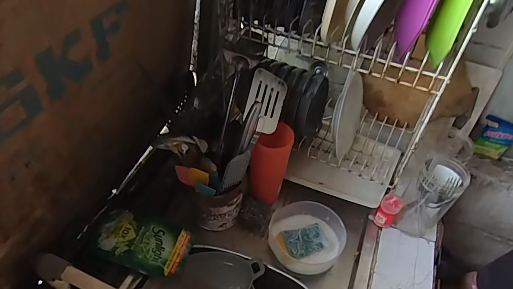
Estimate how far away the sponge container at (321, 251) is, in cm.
69.6
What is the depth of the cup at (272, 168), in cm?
73.4
